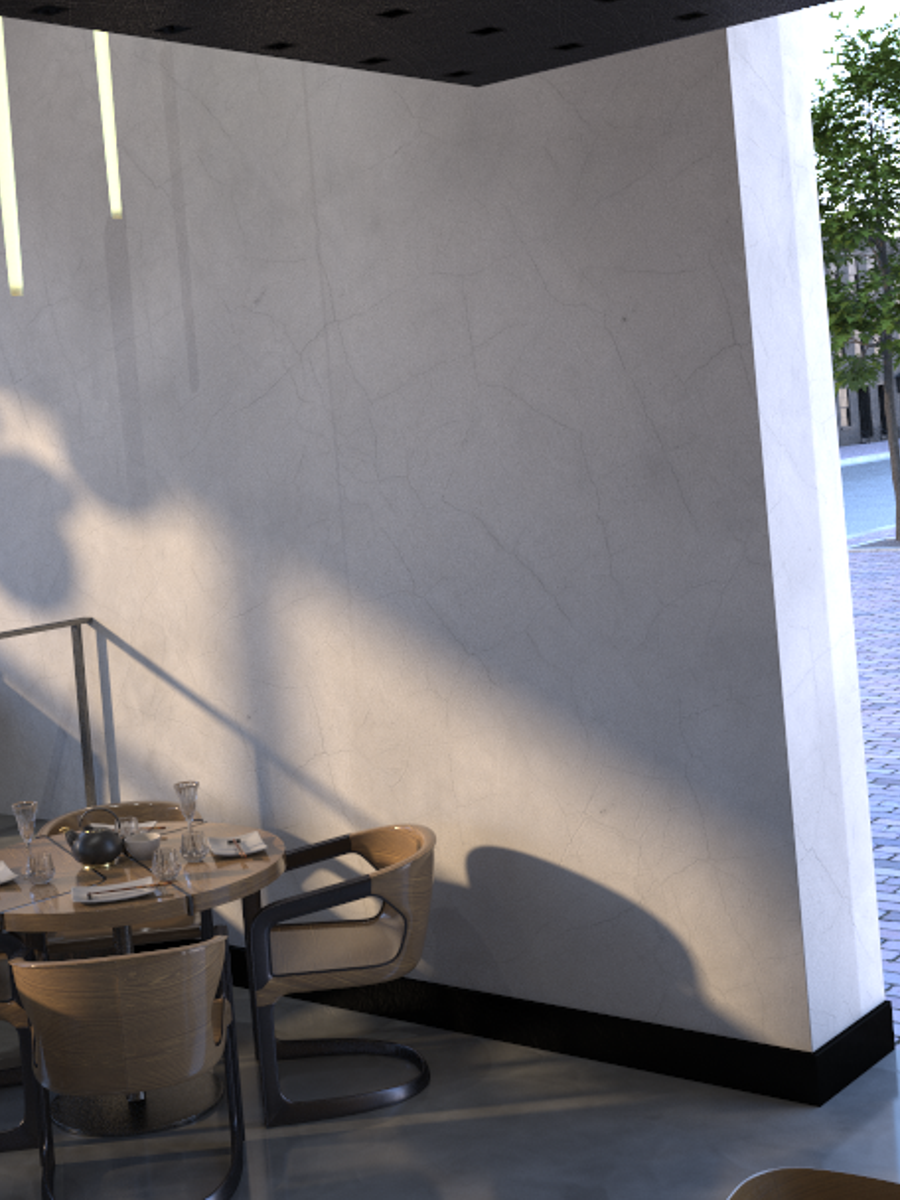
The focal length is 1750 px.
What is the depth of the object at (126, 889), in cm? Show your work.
Edges: (71, 896), (169, 883)
Real size ≈ 29.1 cm
Size in pixels = √((169 - 71)² + (896 - 883)²) = 99 px
Distance from the camera = focal length × real size / size in pixels = 1750 × 29.1 / 99 = 514.4 cm
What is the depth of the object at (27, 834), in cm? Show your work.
Edges: (27, 800), (27, 878)
Real size ≈ 24.4 cm
Size in pixels = 878 - 800 = 78 px
Distance from the camera = focal length × real size / size in pixels = 1750 × 24.4 / 78 = 547.4 cm
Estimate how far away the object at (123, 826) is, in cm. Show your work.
Edges: (98, 830), (172, 824)
Real size ≈ 25.2 cm
Size in pixels = √((172 - 98)² + (830 - 824)²) = 74 px
Distance from the camera = focal length × real size / size in pixels = 1750 × 25.2 / 74 = 595.9 cm
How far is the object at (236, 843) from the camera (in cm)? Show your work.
Edges: (209, 850), (264, 842)
Real size ≈ 17.7 cm
Size in pixels = √((264 - 209)² + (850 - 842)²) = 56 px
Distance from the camera = focal length × real size / size in pixels = 1750 × 17.7 / 56 = 553.1 cm
